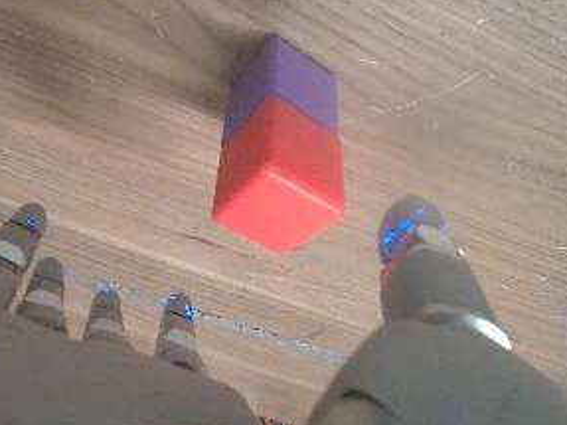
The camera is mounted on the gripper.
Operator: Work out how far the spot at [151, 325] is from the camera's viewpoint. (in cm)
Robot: approx. 47.0 cm
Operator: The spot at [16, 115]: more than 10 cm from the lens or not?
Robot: yes
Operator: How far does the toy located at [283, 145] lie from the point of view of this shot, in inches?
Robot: approx. 6.9 in
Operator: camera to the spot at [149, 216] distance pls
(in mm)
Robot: approx. 325 mm
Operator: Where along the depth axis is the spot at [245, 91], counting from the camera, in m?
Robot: approx. 0.215 m
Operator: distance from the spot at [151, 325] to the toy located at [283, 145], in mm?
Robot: approx. 357 mm
